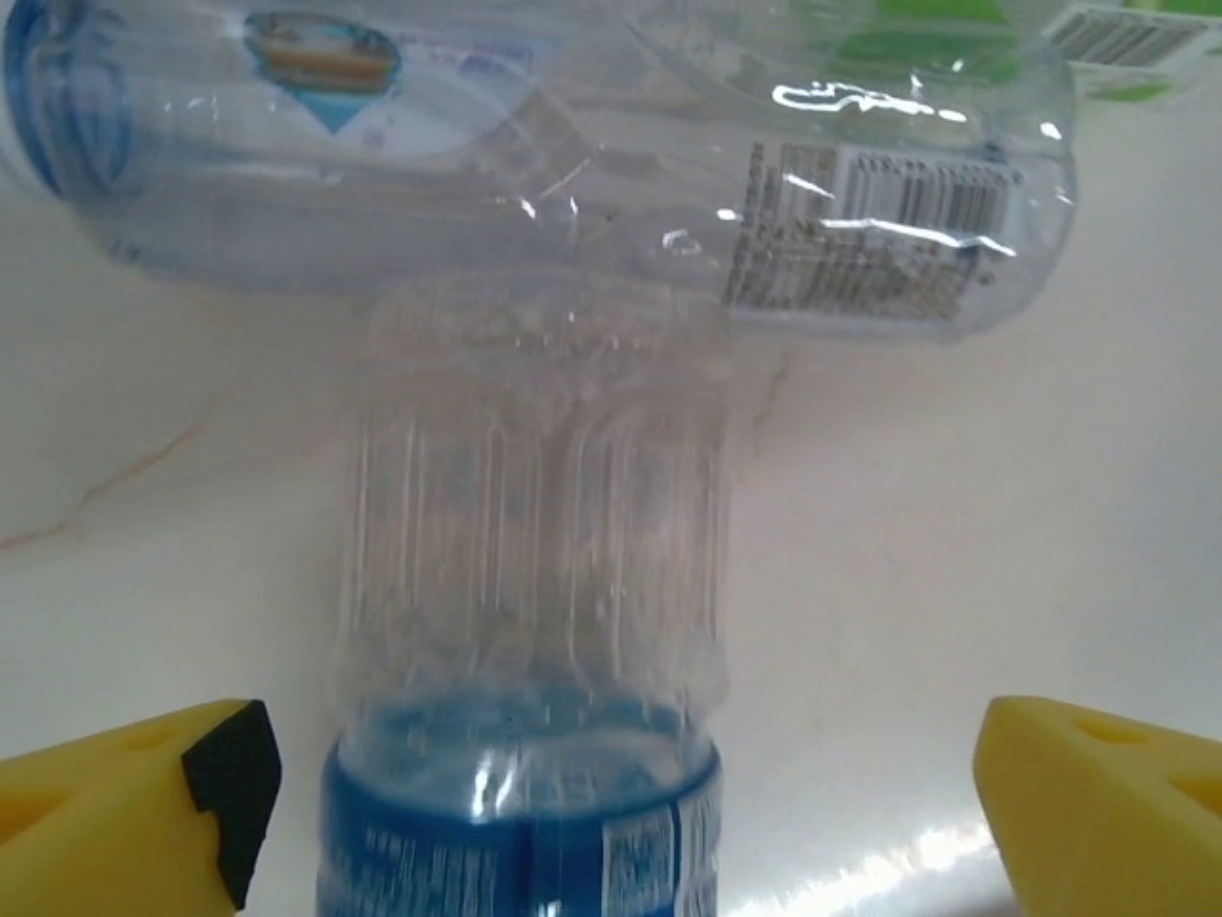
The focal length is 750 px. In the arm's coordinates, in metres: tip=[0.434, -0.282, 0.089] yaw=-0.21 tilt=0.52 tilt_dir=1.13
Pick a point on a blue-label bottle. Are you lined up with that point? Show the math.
Blue-label bottle: at (526, 575)
Spot straight below the gripper: (606, 694)
Gap right in the picture ≈ -0.012 m
Gap up in the picture ≈ 0.015 m
Picture right, in the arm's axes = (cos(yaw), sin(yaw)) = (cos(-0.21), sin(-0.21)) = (0.978, -0.208)
Picture up, in the arm's axes = (-sin(yaw), cos(yaw)) = (0.208, 0.978)
Move = gap right · picture right + gap up · picture up = -0.012 · (0.978, -0.208) + 0.015 · (0.208, 0.978) = (-0.009, 0.017) m
Target = tip + move = (0.434, -0.282) + (-0.009, 0.017) = (0.425, -0.265) m
Distance to move = √((-0.009)² + 0.017²) = 0.019 m
Lined up (within 0.02 m)? 0.019 < 0.02, so yes
